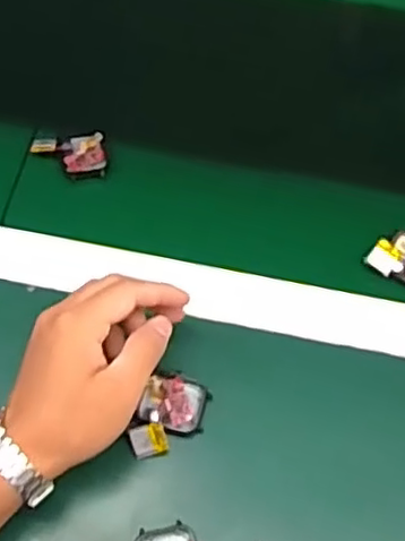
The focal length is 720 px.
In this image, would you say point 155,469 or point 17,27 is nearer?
point 155,469

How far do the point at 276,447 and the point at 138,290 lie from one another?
0.468ft

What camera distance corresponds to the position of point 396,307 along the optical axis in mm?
505

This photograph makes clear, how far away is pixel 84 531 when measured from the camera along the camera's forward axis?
1.377 feet

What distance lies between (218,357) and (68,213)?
16.6cm

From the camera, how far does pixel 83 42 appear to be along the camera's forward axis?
3.847 ft

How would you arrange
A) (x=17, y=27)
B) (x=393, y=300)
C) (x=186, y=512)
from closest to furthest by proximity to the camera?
(x=186, y=512), (x=393, y=300), (x=17, y=27)

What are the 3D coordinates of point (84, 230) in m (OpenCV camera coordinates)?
(-0.090, -0.030, 0.547)

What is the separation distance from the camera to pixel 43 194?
0.545m

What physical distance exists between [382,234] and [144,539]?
10.57 inches

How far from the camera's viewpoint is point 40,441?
1.243ft

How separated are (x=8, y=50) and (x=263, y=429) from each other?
98.0 centimetres

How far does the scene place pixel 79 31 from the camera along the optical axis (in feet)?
3.785

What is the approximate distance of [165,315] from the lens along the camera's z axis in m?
0.442

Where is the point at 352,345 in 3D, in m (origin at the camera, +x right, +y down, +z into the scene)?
(0.100, 0.051, 0.485)

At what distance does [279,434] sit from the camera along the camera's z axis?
18.38 inches

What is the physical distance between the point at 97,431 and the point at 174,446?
0.079 meters

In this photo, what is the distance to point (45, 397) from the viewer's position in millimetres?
383

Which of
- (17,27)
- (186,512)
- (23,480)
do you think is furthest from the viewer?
(17,27)

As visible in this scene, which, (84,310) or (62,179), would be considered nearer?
(84,310)

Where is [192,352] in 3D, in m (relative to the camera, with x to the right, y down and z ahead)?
(-0.006, 0.054, 0.473)

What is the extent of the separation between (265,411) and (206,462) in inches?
2.03
